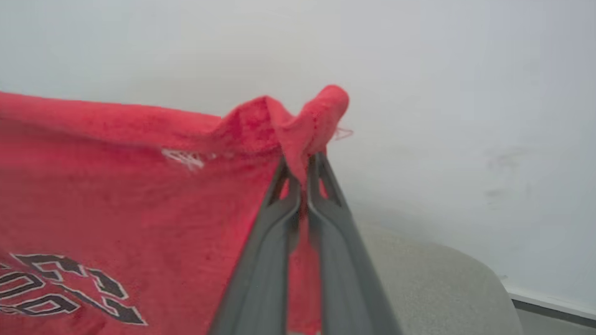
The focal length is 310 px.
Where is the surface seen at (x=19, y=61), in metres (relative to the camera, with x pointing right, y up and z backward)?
(-0.739, 0.278, -0.759)

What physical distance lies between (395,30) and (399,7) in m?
0.035

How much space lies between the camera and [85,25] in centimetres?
62.5

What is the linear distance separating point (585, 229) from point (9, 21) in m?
1.382

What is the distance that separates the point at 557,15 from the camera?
39.9cm

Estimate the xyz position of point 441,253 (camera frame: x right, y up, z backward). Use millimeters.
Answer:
(244, -146, -524)

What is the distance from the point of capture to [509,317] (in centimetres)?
45.6

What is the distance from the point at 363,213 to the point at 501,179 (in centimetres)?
30.2

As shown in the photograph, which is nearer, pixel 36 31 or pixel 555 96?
pixel 555 96

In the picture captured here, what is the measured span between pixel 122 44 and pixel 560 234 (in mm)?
1026

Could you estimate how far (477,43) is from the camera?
0.452 meters

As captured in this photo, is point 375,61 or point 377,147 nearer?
point 375,61

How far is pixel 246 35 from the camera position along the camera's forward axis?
1.787ft

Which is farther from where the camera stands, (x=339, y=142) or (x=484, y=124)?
(x=339, y=142)

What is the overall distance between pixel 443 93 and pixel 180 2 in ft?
1.655

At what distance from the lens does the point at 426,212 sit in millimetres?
699

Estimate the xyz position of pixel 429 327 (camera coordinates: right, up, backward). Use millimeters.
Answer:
(177, -216, -421)

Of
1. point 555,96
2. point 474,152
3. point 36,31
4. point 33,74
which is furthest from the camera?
point 33,74

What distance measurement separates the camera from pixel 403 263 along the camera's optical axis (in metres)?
0.494

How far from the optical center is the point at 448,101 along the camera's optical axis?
52.4cm

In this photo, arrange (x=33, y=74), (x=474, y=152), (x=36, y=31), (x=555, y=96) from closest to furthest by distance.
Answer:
1. (x=555, y=96)
2. (x=474, y=152)
3. (x=36, y=31)
4. (x=33, y=74)

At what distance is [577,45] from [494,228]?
0.409 meters

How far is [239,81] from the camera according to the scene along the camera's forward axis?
612mm
